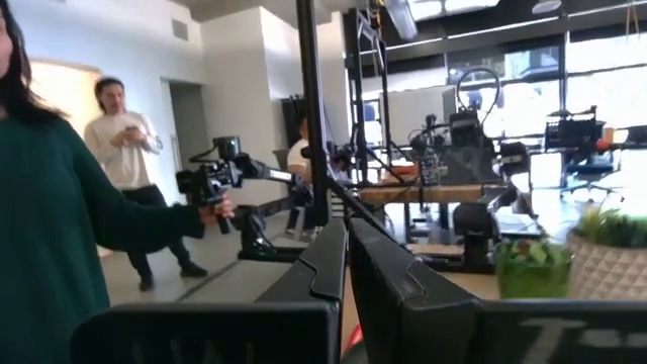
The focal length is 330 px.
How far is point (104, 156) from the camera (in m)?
2.90
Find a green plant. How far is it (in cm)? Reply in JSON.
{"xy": [610, 228], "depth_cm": 52.7}
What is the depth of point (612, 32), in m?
4.49
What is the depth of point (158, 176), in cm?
326.1
